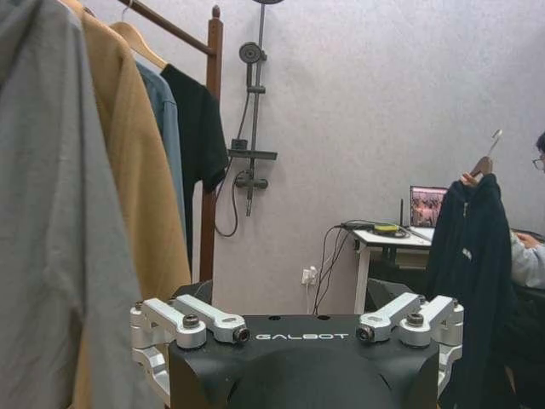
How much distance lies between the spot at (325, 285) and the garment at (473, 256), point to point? I get 4.1 ft.
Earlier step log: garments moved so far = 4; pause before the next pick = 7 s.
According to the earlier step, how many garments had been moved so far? The log says 4 garments had been moved so far.
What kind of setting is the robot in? It is in an indoor room with a pale wall, a clothes rack and a desk.
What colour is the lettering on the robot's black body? The lettering is white.
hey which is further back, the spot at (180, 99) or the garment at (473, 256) The garment at (473, 256) is more distant.
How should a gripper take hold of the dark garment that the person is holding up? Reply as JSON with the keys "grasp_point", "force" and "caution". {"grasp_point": "the hanger, near the base of its hook", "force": "gentle but firm", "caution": "keep clear of the person's hand and wait for them to let go"}
